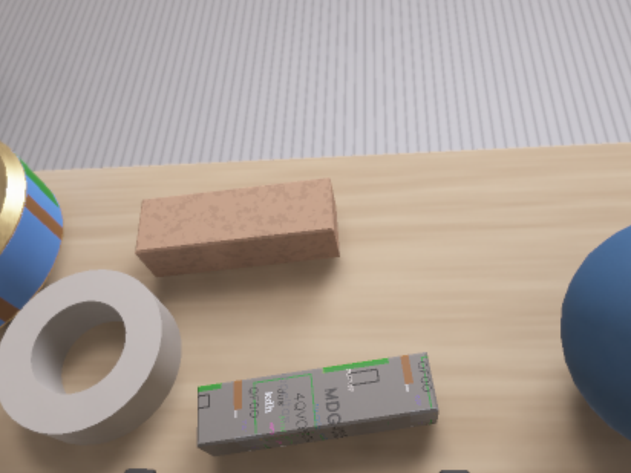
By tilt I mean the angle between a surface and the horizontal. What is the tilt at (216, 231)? roughly 0°
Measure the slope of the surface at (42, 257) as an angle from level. roughly 90°
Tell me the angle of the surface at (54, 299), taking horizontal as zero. roughly 0°
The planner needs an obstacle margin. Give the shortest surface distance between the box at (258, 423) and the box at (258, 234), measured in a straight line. roughly 0.047 m
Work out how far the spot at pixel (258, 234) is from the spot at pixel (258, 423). roughly 0.064 m
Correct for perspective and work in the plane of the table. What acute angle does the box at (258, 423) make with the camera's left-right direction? roughly 5°
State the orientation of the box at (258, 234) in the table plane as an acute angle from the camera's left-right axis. roughly 3°
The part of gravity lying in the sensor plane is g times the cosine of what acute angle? roughly 59°
